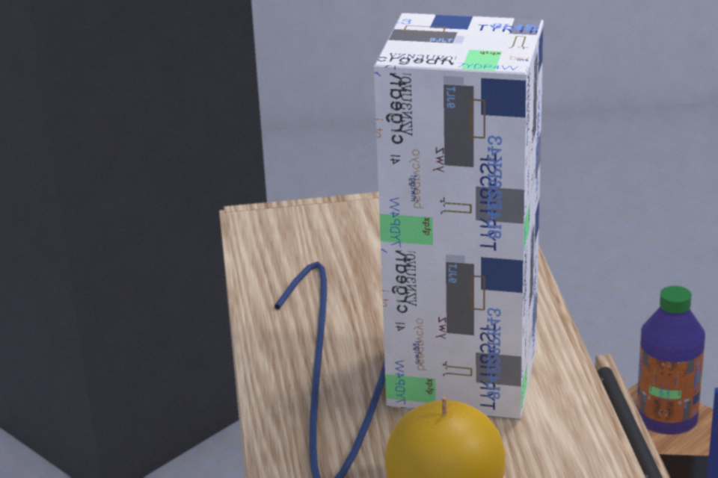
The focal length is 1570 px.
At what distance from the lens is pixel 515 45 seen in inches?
31.50

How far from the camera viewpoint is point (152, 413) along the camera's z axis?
2.928 metres

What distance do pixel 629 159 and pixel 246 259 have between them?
10.156 feet

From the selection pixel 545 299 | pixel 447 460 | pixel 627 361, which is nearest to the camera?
pixel 447 460

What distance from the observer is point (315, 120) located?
13.975 feet

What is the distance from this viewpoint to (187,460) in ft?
9.889

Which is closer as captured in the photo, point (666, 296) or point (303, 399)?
point (303, 399)

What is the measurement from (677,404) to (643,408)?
3.8cm

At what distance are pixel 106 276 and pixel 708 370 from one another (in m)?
1.267

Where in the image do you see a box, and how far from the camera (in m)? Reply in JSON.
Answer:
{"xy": [459, 208], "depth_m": 0.817}

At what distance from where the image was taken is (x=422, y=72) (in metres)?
0.783

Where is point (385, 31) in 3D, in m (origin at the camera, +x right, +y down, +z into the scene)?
(0.070, -0.549, 4.143)

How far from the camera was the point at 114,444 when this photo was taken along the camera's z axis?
9.451 feet

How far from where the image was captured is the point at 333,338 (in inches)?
37.61

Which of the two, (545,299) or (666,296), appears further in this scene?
(666,296)

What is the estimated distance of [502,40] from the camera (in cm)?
80.7

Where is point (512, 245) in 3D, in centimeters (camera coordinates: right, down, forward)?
(8.1, 0.3, 82.1)

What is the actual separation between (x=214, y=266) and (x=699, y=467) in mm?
1543
